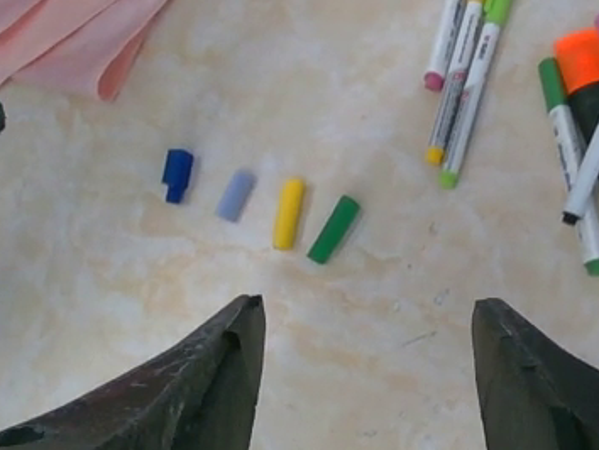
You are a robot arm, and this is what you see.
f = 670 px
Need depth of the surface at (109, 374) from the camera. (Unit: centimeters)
Roughly 42.1 cm.
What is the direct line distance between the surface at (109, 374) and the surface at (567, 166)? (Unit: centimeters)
About 29.6 cm.
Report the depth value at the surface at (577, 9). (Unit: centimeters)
36.2 cm.
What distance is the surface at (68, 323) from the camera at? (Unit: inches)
That's 17.4 in.
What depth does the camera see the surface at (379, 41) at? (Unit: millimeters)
It's about 406 mm away.
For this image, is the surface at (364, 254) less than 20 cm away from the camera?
No.
